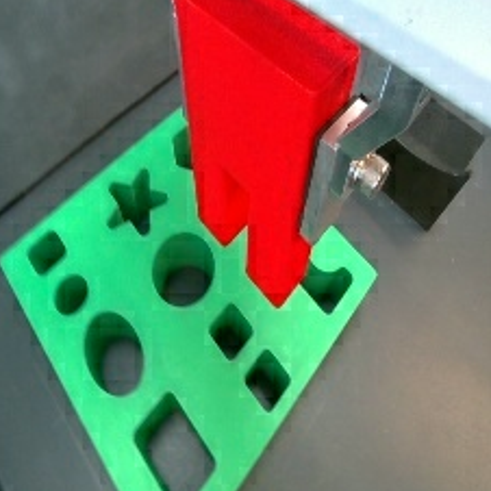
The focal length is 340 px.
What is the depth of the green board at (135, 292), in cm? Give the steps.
Real span ≈ 23.8 cm
Endpoints: (43, 222), (289, 409)
Apparent span = √((289 - 43)² + (409 - 222)²) = 309 px
Depth = focal length · real span / apparent span = 340 · 23.8 / 309 = 26.2 cm
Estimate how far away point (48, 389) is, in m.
0.291
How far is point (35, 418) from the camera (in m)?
0.282
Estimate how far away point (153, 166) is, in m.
0.330
